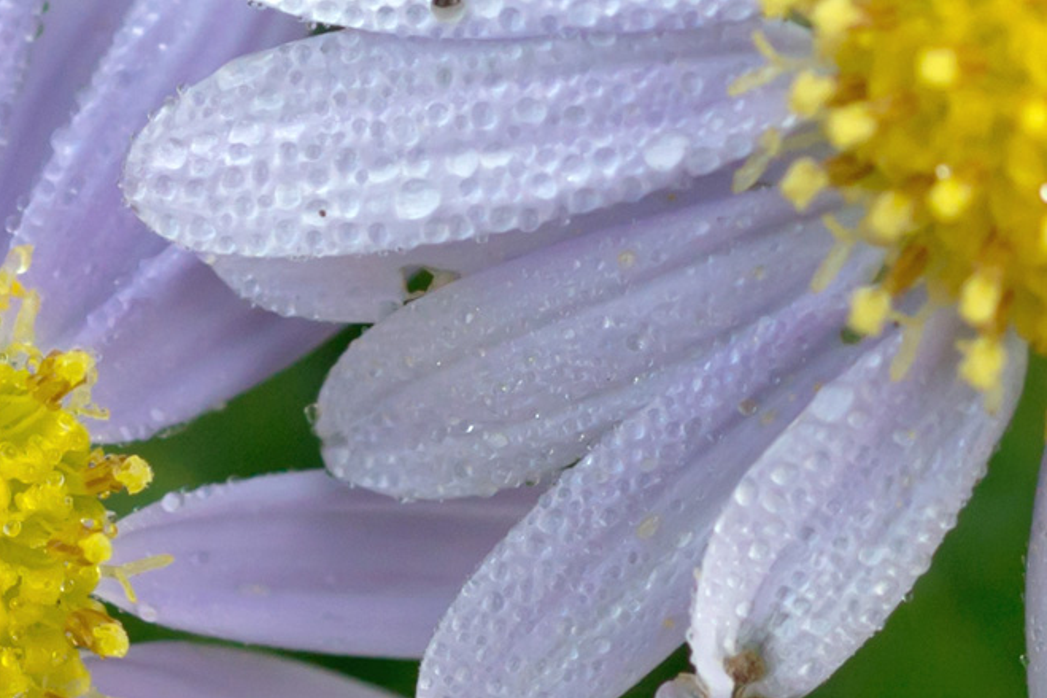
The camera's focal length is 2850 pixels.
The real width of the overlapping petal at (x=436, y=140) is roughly 3 mm.
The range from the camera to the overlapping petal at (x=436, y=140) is 45 mm.
